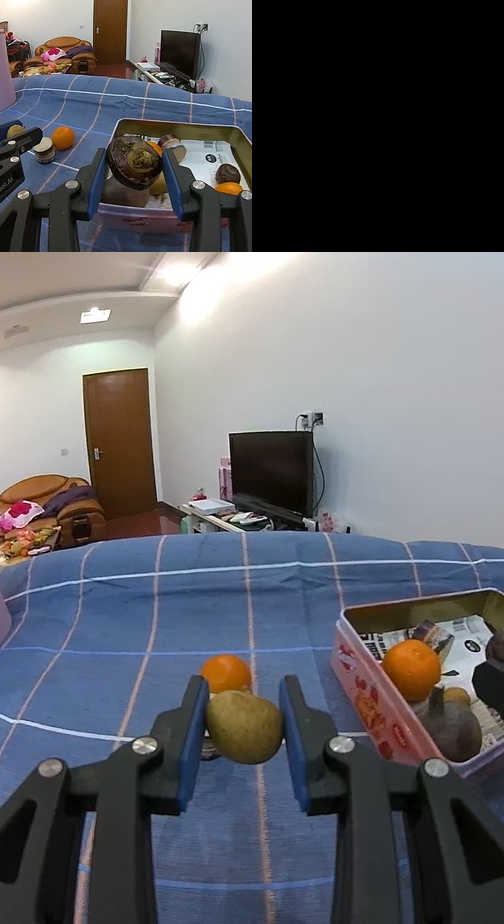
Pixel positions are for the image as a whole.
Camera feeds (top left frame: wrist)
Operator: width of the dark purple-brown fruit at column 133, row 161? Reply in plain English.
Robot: I'd put it at 41 mm.
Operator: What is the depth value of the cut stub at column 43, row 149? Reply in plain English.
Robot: I'd estimate 203 mm.
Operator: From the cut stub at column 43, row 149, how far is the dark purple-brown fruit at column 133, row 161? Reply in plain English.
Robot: Around 161 mm, point to point.
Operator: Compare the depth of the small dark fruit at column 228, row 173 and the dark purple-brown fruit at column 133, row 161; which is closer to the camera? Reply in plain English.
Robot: The dark purple-brown fruit sits closer.
